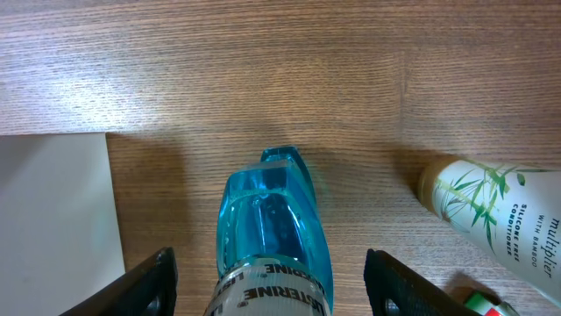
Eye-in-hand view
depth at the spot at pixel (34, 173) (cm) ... 15.7
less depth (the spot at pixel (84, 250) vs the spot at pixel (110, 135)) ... spot at pixel (84, 250)
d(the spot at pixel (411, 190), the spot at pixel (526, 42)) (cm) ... 13.2
